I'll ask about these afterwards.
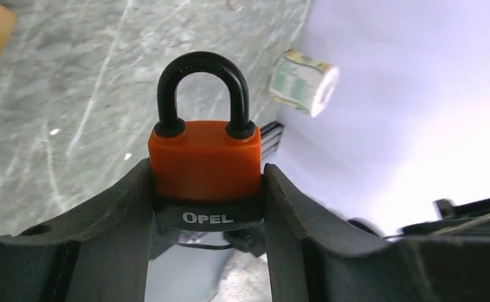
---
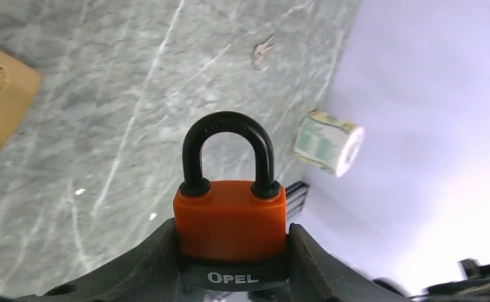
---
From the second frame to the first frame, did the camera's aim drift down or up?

down

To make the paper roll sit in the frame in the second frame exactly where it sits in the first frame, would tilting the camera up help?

no

